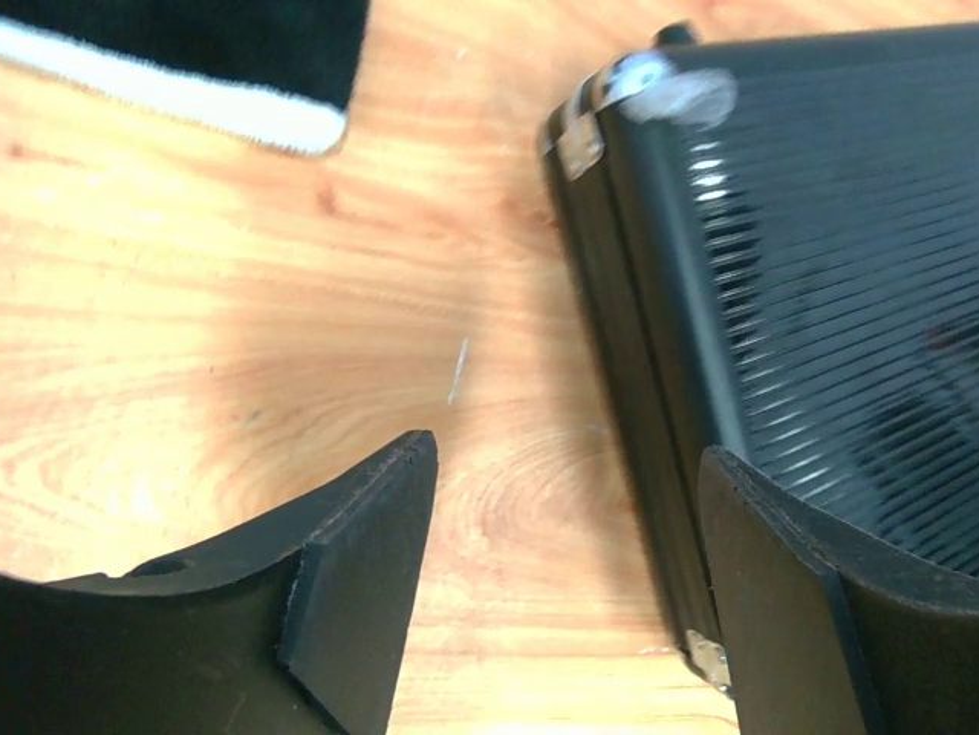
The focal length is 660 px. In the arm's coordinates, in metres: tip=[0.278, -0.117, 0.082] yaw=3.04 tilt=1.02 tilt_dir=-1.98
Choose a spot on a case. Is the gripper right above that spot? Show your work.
Case: at (875, 218)
Spot straight below the gripper: (469, 444)
Offset right in the picture ≈ 0.113 m
Offset up in the picture ≈ 0.075 m
Picture right, in the arm's axes = (cos(yaw), sin(yaw)) = (cos(3.04), sin(3.04)) = (-0.995, 0.101)
Picture up, in the arm's axes = (-sin(yaw), cos(yaw)) = (-0.101, -0.995)
Move = offset right × picture right + offset up × picture up = 0.113 × (-0.995, 0.101) + 0.075 × (-0.101, -0.995) = (-0.120, -0.063) m
New position = tip + move = (0.278, -0.117) + (-0.120, -0.063) = (0.158, -0.180) m
Length of the move = √((-0.120)² + (-0.063)²) = 0.136 m
Lined up (within 0.02 m)? 0.136 ≥ 0.02, so no
